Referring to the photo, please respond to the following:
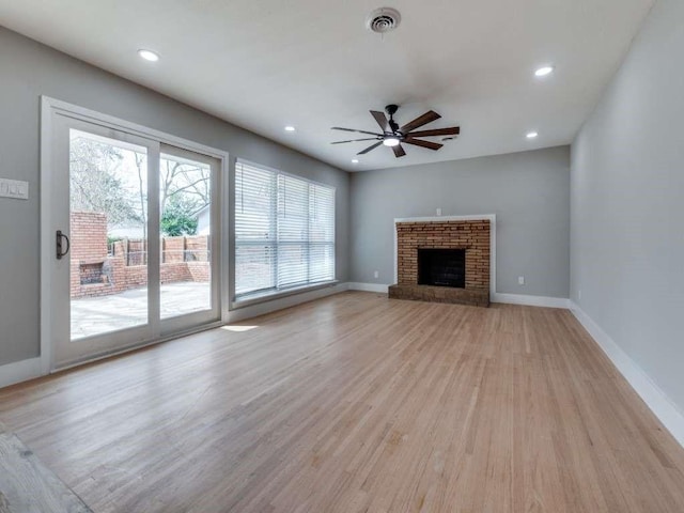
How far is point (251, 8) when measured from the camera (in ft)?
7.25

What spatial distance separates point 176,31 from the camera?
8.07 ft

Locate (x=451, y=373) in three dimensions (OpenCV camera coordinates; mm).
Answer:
(915, 977, 2680)

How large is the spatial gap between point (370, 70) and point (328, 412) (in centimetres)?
288

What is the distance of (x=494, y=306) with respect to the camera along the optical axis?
5.49 m

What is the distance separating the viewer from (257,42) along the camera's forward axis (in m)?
2.59

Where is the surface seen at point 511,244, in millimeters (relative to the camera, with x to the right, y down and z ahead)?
(3007, -218, 5695)

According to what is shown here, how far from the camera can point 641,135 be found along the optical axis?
2346 mm

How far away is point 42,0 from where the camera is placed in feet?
7.06

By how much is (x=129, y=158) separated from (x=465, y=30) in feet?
10.6

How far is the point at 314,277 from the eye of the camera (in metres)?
6.29

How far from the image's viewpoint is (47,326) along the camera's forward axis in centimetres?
265

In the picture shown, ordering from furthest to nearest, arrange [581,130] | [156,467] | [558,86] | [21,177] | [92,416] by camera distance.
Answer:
[581,130], [558,86], [21,177], [92,416], [156,467]

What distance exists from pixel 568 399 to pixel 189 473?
2413 millimetres

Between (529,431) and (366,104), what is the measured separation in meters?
3.42

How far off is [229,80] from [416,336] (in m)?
3.39

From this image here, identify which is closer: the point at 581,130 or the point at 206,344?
the point at 206,344

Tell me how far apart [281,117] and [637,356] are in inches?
168

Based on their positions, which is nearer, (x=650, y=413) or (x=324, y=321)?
(x=650, y=413)

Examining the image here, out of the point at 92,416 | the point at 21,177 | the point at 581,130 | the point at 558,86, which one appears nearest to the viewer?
the point at 92,416

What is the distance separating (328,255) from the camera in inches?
263

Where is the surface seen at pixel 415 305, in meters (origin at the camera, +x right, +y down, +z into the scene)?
(1.27, 0.85, 5.59)

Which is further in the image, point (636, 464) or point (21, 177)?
point (21, 177)
